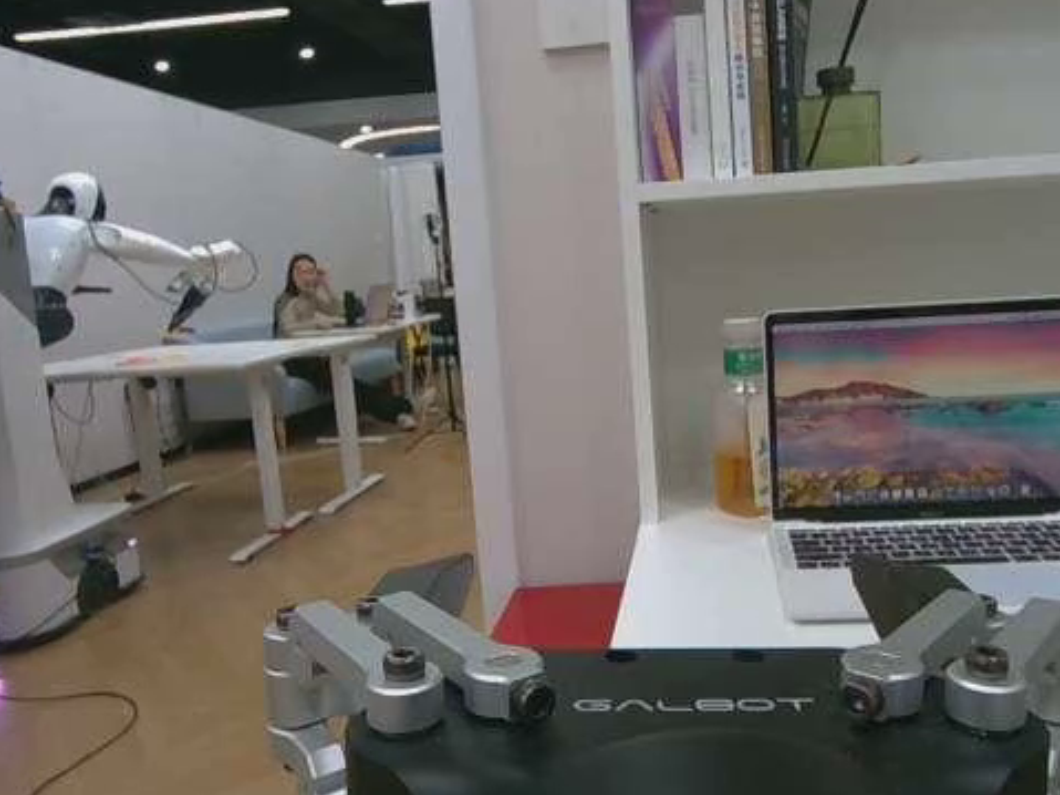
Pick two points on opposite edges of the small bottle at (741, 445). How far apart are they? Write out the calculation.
Real span ≈ 20.3 cm
Edges: (741, 319), (741, 514)
Span in the image = 514 − 319 = 195 px
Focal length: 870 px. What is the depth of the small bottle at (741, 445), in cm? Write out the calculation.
Depth = focal length × real span ÷ span in the image = 870 × 20.3 ÷ 195 = 90.6 cm
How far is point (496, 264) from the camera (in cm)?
113.3
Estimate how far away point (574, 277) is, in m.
1.124
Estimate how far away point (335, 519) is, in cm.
367.6
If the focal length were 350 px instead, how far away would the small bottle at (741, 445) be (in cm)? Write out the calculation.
Depth = focal length × real span ÷ span in the image = 350 × 20.3 ÷ 195 = 36.4 cm
